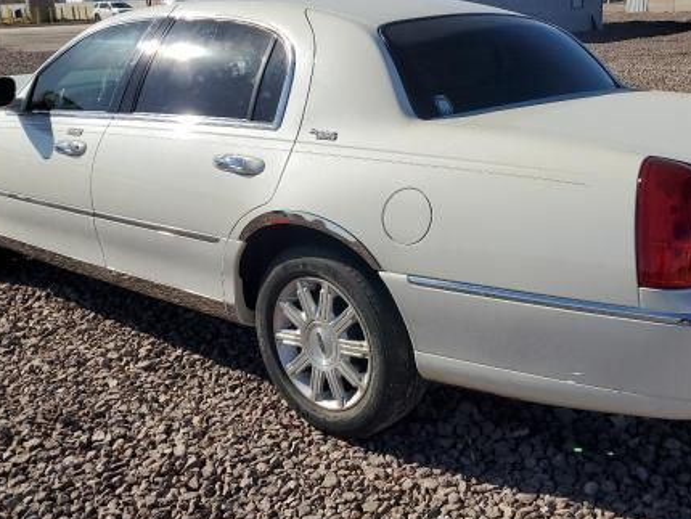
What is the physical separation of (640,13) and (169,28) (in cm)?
4969

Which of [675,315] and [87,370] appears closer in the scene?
[675,315]

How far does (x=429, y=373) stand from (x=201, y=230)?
1182 millimetres

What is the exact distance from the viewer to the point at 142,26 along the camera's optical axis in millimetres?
4132

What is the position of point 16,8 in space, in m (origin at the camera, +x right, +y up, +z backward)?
(-24.23, 18.53, -64.65)

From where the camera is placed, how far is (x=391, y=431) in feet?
11.2

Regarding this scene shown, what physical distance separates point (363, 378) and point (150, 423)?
0.97 metres

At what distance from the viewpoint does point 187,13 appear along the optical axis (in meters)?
3.94

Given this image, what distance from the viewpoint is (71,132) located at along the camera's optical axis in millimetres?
4236

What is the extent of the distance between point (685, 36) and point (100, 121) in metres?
26.8

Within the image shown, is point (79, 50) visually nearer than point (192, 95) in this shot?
No

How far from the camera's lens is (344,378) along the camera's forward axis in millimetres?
3292

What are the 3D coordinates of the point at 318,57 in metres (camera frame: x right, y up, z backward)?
(-0.10, 0.78, -3.32)

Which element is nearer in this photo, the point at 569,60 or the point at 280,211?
the point at 280,211

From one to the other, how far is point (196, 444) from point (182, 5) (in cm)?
203

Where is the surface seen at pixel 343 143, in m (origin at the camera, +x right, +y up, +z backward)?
(-0.01, 0.42, -3.09)

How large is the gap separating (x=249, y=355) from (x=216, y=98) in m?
1.26

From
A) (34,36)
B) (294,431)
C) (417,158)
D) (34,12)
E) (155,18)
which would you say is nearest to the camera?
(417,158)

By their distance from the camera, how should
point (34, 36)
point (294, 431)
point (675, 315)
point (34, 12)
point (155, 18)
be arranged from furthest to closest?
point (34, 12), point (34, 36), point (155, 18), point (294, 431), point (675, 315)

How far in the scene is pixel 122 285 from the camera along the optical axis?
419cm

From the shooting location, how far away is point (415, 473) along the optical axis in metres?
3.12

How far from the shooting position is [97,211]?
4088 mm

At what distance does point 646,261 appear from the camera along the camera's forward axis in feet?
7.92
